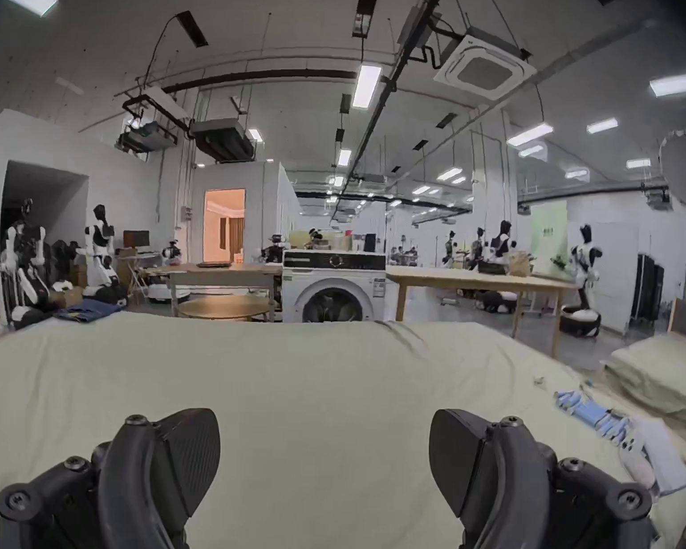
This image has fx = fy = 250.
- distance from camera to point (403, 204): 8.17 m.
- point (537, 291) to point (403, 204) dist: 7.14 m.
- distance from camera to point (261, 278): 1.50 m.
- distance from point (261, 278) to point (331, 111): 7.27 m.
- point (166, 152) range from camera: 4.76 m.
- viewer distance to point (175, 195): 4.95 m.
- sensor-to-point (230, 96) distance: 5.44 m.
